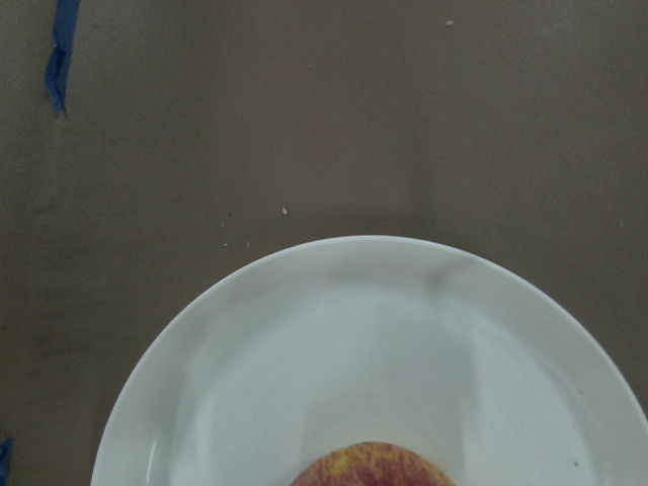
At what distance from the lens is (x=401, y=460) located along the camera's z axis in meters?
0.162

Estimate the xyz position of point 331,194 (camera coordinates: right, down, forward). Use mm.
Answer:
(3, -20, 183)

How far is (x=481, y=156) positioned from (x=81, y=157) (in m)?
0.159

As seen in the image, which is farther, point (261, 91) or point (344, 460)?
point (261, 91)

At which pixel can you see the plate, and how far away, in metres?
[253,355], 0.169 metres

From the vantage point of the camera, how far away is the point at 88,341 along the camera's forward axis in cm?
18.0

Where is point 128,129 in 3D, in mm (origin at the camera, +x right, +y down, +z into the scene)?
(-80, -47, 191)

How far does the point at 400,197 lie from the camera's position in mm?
182

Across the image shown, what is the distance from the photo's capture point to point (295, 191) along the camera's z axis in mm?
184

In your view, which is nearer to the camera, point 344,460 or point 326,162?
point 344,460

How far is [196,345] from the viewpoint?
0.163m

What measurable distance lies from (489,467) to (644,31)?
0.588 feet

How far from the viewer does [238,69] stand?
19.3 centimetres

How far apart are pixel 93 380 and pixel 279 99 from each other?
5.13 inches

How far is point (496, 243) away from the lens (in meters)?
0.178

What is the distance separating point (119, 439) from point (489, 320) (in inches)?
5.19

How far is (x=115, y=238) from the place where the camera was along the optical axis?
0.607 feet
